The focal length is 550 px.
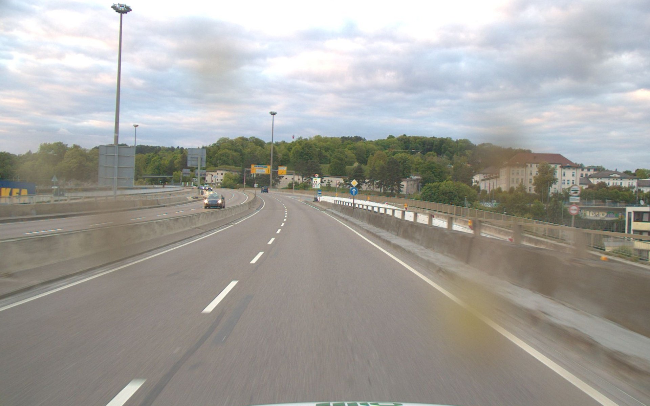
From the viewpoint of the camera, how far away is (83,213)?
115 ft

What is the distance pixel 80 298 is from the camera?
27.7ft

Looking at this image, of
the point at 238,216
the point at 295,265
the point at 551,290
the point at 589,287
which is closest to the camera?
the point at 589,287

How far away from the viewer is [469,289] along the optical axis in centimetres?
968

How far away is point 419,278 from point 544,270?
2.96m

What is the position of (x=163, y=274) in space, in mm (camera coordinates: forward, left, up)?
(11171, 3406, -1453)

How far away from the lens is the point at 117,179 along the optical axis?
49466mm

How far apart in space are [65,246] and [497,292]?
9.23 m

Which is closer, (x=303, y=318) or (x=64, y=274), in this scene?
(x=303, y=318)

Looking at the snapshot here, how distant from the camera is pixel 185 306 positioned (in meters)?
7.89

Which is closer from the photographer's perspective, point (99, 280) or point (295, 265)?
point (99, 280)

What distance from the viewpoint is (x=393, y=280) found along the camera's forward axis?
10.7 m

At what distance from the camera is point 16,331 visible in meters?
6.19

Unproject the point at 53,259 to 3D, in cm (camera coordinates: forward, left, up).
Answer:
(1151, 582, -121)

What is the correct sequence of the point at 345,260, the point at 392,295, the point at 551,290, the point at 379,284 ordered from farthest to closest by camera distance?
the point at 345,260 > the point at 379,284 > the point at 392,295 > the point at 551,290

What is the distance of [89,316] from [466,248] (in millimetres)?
8212

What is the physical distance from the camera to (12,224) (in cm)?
2508

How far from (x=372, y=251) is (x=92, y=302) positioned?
385 inches

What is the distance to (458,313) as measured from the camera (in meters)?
7.53

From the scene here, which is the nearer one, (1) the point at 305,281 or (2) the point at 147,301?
(2) the point at 147,301

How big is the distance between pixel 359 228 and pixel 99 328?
22.2 metres

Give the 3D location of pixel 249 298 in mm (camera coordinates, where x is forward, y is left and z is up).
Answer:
(8554, 1264, -1474)

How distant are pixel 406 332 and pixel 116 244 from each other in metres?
11.1
